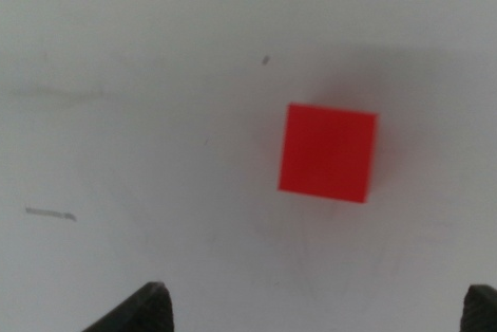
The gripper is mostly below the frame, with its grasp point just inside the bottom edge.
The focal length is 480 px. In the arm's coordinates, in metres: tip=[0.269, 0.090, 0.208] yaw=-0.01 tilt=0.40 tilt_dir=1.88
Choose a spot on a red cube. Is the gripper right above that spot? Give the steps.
Red cube: pixel (329, 150)
Spot straight below the gripper: (338, 250)
Offset right in the image ≈ -0.003 m
Offset up in the image ≈ 0.058 m
Image right, in the arm's axes = (cos(yaw), sin(yaw)) = (cos(-0.01), sin(-0.01)) = (1.000, -0.010)
Image up, in the arm's axes = (-sin(yaw), cos(yaw)) = (0.010, 1.000)
Move = offset right * image right + offset up * image up = -0.003 * (1.000, -0.010) + 0.058 * (0.010, 1.000) = (-0.002, 0.058) m
Target = tip + move = (0.269, 0.090) + (-0.002, 0.058) = (0.267, 0.148) m
Distance to move = sqrt((-0.002)^2 + 0.058^2) = 0.058 m
Lined up (within 0.02 m)? 0.058 >= 0.02, so no
